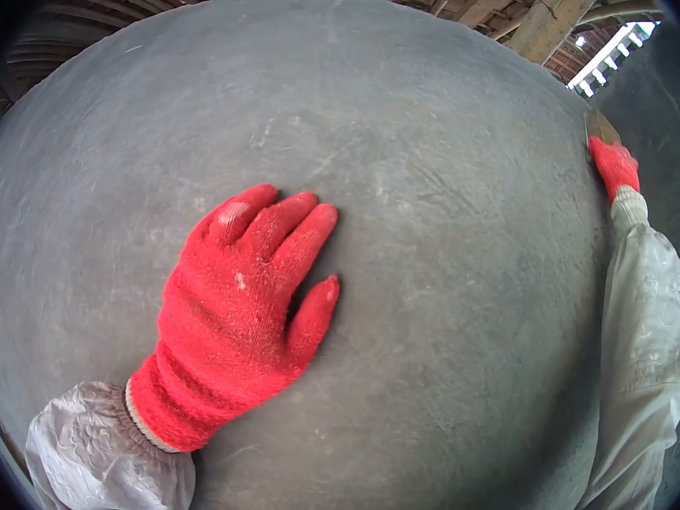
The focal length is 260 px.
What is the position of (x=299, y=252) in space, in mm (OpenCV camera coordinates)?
(-23, -1, 145)

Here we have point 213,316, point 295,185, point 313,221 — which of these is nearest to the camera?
point 213,316

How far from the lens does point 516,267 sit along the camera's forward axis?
19.2 cm

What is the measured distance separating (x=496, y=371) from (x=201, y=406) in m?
0.21

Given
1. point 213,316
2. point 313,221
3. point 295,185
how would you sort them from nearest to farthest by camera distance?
point 213,316 → point 313,221 → point 295,185

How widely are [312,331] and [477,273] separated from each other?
0.14 metres

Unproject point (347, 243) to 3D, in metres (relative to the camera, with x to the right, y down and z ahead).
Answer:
(0.005, -0.008, 0.184)

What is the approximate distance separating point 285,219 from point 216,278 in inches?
2.07

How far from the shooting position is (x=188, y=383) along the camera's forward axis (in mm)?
107

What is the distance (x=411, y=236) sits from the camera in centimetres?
19.0

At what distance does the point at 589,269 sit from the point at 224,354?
1.207ft

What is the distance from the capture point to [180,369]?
0.11m

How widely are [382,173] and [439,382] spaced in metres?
0.17

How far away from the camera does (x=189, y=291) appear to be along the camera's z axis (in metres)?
0.12

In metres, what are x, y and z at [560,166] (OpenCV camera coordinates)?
(0.283, -0.119, 0.233)

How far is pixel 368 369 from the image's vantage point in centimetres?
16.4

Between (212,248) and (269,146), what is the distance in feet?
0.36

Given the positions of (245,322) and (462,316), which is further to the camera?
(462,316)

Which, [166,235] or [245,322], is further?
[166,235]

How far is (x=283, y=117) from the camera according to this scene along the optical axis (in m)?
0.21

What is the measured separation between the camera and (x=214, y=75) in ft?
0.71

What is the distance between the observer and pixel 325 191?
193 mm

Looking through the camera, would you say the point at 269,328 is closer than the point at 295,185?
Yes
